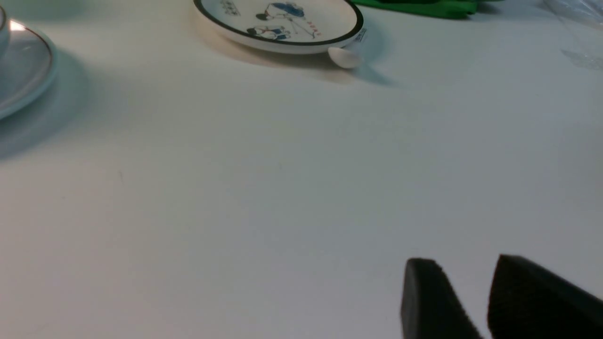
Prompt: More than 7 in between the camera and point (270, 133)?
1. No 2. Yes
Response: 2

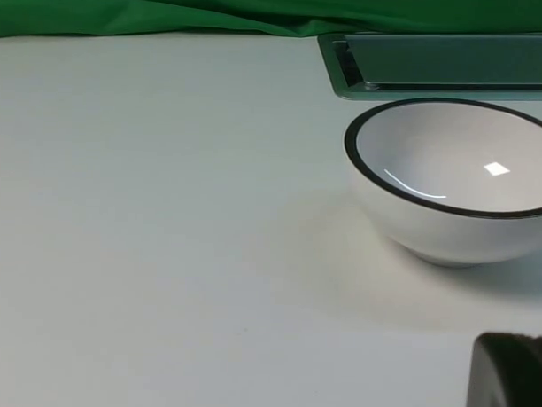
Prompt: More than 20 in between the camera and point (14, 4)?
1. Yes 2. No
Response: 1

